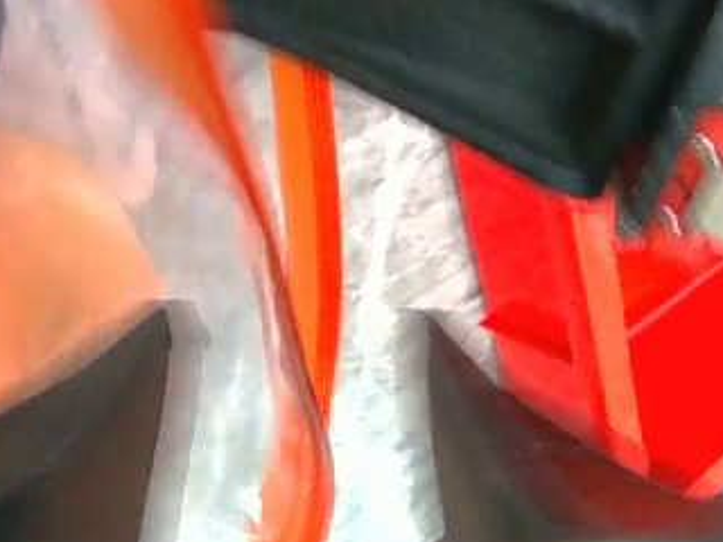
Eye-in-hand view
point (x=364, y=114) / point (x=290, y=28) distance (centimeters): 17
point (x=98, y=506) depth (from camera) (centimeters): 11
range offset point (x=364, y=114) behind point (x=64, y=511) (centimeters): 20
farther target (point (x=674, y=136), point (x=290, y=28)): point (x=290, y=28)
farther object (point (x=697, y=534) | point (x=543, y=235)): point (x=543, y=235)
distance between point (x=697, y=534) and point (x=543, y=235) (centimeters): 23
